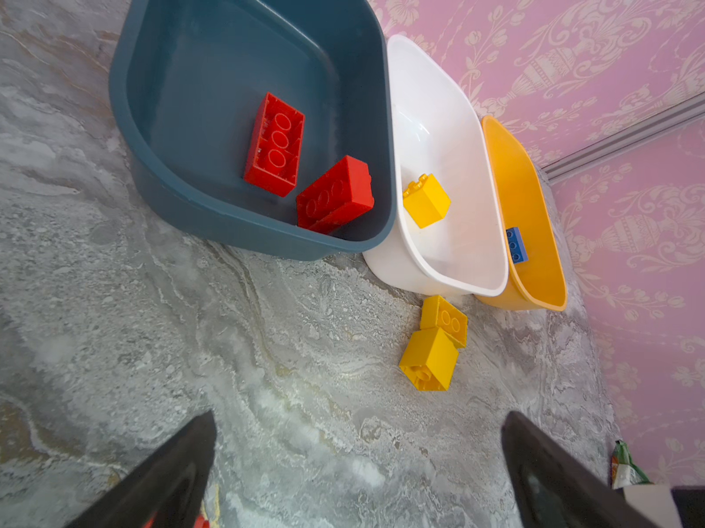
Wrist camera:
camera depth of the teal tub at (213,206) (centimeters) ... 13
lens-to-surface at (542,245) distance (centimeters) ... 43
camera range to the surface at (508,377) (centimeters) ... 37
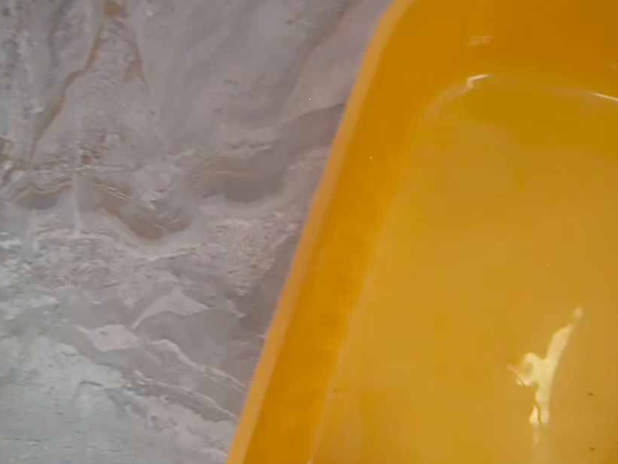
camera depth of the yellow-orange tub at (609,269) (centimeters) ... 20
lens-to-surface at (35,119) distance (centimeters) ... 27
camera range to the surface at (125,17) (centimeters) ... 27
